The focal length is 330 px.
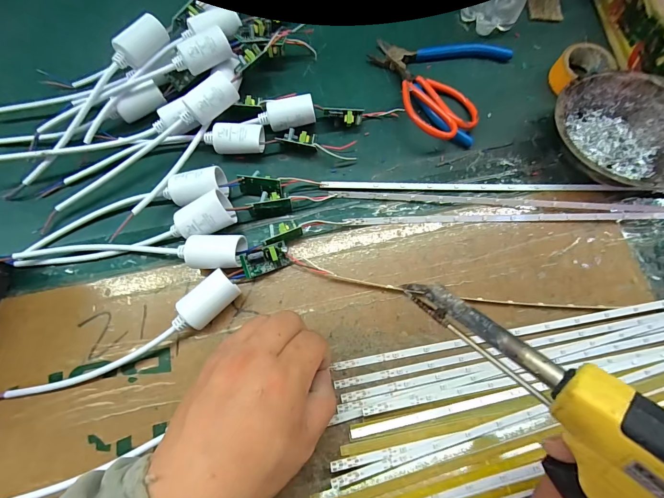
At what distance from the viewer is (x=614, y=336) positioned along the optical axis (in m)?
0.268

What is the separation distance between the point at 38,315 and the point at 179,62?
9.72 inches

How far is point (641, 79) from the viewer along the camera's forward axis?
1.030ft

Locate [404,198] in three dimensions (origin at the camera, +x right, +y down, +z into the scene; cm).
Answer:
(6.7, -4.7, 30.7)

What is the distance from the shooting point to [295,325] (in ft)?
0.727

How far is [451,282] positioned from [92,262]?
0.309 metres

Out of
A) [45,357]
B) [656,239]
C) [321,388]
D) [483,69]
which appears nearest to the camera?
[321,388]

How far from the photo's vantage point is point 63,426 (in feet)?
0.808

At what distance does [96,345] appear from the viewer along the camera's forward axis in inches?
10.42

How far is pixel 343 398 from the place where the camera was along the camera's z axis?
25.3 centimetres

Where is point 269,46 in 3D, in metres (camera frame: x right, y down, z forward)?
(-0.062, -0.200, 0.330)

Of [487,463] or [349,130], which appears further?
[349,130]

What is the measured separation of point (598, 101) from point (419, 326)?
0.961ft

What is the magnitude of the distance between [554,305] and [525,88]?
234 mm

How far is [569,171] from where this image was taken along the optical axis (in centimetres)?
32.4

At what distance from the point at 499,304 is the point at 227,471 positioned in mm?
232

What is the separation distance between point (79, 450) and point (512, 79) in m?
0.513

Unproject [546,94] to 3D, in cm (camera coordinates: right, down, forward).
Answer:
(22.8, -16.5, 35.6)

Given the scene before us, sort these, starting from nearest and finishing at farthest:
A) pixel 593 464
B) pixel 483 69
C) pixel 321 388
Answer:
pixel 593 464 → pixel 321 388 → pixel 483 69

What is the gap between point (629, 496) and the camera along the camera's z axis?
0.498 ft

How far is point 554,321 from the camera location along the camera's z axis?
274 millimetres

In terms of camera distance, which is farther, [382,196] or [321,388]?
[382,196]

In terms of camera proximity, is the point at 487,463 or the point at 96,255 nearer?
the point at 487,463
